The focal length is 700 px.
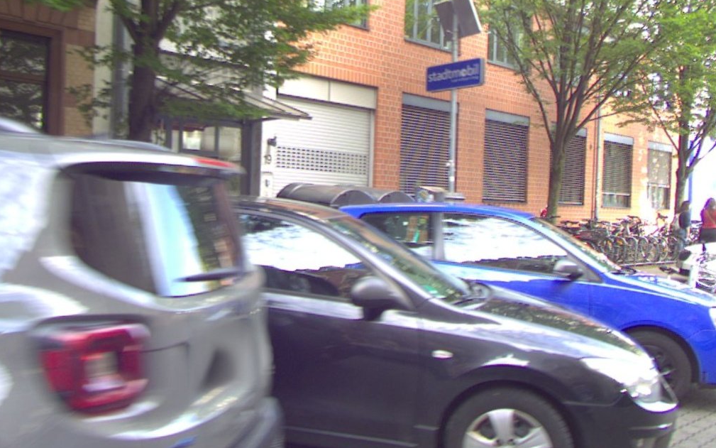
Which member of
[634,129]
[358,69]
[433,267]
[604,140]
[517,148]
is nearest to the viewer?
[433,267]

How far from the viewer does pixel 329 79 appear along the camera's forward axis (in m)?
15.8

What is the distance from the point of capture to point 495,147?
20669 millimetres

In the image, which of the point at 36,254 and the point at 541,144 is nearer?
the point at 36,254

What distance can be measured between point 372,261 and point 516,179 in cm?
1838

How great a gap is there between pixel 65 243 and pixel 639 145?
27.9 meters

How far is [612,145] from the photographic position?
88.0 feet

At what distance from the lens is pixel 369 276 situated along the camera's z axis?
3.58 metres

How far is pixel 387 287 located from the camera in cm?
369

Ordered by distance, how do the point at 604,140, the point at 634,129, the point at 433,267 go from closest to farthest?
the point at 433,267 < the point at 604,140 < the point at 634,129

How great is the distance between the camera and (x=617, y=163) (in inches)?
1043

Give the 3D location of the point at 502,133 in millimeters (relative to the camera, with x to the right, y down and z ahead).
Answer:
(4516, -2773, 23267)

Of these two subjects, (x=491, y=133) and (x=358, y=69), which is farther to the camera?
(x=491, y=133)

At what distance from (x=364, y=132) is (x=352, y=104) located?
78cm

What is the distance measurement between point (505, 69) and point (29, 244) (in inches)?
791

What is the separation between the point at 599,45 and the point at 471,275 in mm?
12755

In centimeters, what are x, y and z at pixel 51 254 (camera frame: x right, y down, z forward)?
(-79, 8, 174)

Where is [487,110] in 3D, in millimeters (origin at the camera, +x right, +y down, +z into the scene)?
(3532, -3032, 20208)

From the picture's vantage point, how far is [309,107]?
1549 centimetres

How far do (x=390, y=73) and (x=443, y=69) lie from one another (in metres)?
8.90

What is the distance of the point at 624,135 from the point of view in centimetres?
2637

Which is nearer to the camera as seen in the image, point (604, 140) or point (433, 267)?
point (433, 267)

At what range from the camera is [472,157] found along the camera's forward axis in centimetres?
1984
